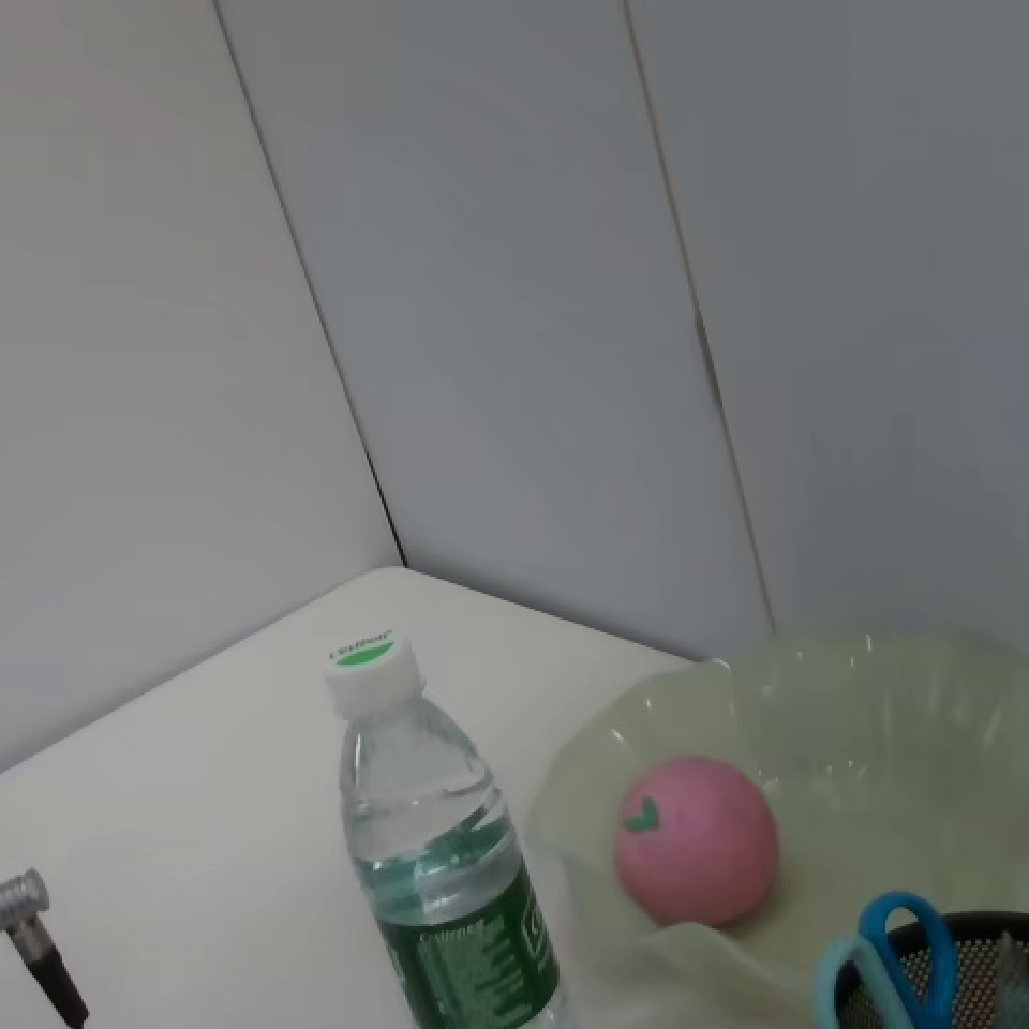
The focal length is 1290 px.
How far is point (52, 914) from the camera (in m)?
0.699
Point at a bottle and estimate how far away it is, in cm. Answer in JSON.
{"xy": [442, 892], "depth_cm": 45.5}
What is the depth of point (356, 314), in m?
0.889
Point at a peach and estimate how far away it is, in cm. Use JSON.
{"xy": [697, 837], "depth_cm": 50.5}
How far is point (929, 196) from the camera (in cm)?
47.2
